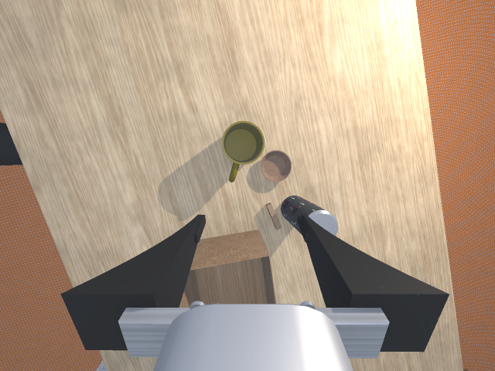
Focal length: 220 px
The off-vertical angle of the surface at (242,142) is 90°.
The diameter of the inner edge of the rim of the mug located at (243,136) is 6.5 cm.
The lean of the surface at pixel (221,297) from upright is 90°.
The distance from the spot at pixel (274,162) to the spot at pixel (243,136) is 7.8 cm.
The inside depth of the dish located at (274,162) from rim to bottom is 1.3 cm.
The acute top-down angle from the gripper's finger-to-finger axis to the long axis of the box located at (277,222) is 67°.
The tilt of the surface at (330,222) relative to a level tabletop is 1°.
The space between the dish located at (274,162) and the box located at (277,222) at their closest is 4.2 cm.
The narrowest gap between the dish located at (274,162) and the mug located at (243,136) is 1.3 cm.
